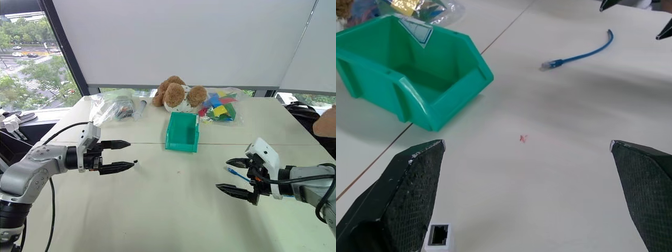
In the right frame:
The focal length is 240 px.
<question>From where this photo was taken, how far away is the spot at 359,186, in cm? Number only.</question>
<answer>23.4</answer>
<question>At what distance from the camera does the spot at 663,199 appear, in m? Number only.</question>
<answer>0.069</answer>
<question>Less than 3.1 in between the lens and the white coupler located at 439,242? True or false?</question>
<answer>False.</answer>
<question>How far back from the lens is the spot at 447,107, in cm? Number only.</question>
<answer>27.3</answer>
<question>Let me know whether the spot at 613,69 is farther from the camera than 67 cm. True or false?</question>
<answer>False.</answer>
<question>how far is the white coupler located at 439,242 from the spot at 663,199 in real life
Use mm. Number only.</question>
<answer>153</answer>
